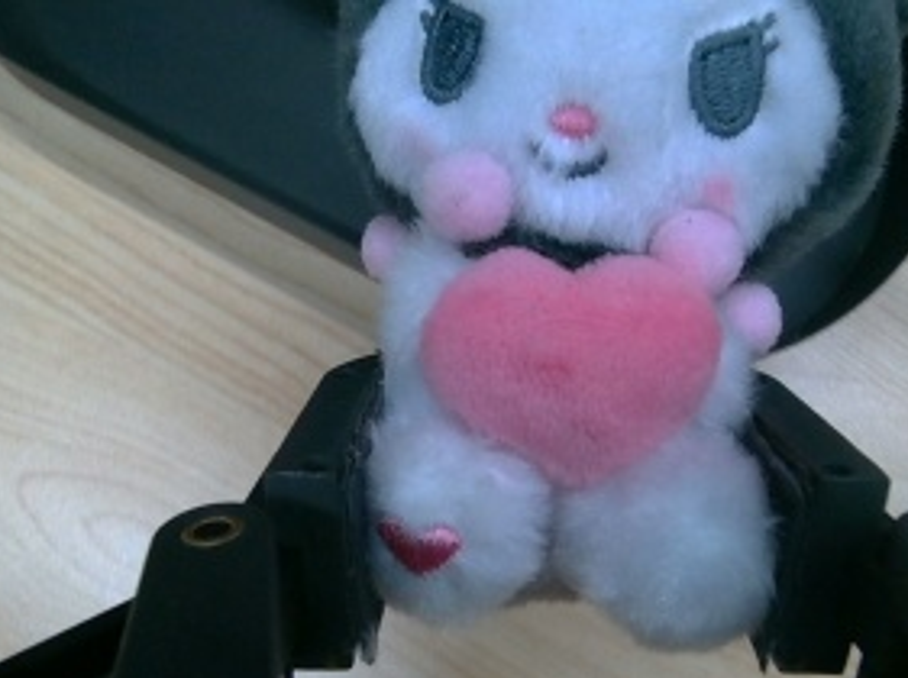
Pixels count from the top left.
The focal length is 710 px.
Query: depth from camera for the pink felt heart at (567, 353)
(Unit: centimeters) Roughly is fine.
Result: 6cm.
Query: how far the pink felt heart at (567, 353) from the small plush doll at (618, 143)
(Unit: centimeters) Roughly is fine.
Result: 2cm.
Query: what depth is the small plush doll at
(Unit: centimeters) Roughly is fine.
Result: 6cm.
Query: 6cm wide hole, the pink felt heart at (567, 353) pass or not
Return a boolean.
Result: True
